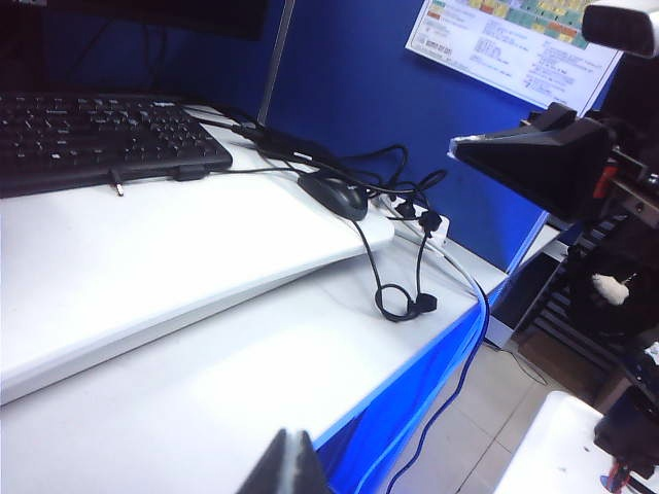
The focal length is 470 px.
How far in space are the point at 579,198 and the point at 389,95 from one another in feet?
1.903

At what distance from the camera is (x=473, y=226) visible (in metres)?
0.777

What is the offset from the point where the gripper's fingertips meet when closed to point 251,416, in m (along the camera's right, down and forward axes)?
(-0.059, 0.094, 0.273)

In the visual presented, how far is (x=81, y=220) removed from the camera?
16.66 inches

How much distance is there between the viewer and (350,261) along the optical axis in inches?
24.24

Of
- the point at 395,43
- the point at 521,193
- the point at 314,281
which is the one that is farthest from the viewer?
the point at 395,43

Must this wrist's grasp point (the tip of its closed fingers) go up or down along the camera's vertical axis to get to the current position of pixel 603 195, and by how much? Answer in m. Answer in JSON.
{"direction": "up", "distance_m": 0.070}

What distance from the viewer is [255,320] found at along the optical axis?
1.508ft

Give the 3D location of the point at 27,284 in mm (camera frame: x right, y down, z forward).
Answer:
(-225, 26, 341)

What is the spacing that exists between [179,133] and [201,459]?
408 mm

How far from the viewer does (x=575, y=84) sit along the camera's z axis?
638mm

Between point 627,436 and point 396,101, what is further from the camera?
point 396,101

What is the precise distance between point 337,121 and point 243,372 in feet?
1.997

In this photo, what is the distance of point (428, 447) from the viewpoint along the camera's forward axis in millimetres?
1394

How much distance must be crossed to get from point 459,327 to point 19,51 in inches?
23.95

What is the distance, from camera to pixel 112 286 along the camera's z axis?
0.370 metres

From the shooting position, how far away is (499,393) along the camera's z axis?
1705mm

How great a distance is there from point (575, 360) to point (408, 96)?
167.1 centimetres

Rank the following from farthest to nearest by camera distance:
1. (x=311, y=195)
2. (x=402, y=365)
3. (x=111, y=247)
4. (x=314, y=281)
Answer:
(x=311, y=195)
(x=314, y=281)
(x=402, y=365)
(x=111, y=247)

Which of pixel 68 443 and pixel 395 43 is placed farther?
pixel 395 43

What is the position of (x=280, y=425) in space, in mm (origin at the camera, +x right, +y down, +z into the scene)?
(-46, 140, 370)

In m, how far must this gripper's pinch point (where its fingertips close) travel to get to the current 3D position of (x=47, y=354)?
0.273

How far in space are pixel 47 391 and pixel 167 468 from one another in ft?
0.330

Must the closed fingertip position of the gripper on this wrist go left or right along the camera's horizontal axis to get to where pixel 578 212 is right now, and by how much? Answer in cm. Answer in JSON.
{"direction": "right", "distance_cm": 15.7}

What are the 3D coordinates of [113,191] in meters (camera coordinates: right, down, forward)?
(-0.229, -0.057, 0.478)

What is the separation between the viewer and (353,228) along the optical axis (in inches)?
23.06

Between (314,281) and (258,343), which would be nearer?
(258,343)
